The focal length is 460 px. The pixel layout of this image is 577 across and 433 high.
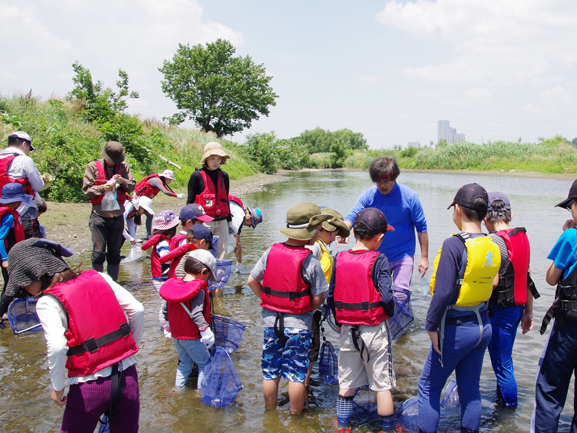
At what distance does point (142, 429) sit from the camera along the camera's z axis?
12.4ft

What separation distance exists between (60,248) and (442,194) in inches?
926

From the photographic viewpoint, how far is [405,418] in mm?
3628

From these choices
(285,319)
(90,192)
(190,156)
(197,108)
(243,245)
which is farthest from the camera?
(197,108)

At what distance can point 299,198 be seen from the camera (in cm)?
2193

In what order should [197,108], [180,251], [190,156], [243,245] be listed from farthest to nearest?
[197,108]
[190,156]
[243,245]
[180,251]

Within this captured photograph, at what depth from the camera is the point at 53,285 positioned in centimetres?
270

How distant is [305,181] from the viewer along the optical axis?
3553 cm

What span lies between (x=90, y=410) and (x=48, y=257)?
917 millimetres

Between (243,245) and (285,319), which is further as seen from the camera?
(243,245)

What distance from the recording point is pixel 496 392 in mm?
4163

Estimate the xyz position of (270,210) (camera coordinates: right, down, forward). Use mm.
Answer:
(-670, -235, 17179)

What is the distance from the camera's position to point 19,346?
5242 millimetres

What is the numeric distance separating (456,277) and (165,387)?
9.69 feet

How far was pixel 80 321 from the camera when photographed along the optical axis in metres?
2.65

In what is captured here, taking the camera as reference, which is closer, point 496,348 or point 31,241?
point 31,241

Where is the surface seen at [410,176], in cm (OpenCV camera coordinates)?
(1159, -377, 4299)

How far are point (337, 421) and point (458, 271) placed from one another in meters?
1.61

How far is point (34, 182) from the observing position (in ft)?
18.8

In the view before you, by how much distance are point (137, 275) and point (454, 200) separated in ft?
21.1

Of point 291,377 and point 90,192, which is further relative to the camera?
point 90,192

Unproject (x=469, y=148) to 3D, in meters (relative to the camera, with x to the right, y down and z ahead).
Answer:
(21.09, -7.95, 52.45)

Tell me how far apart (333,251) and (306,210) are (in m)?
6.48
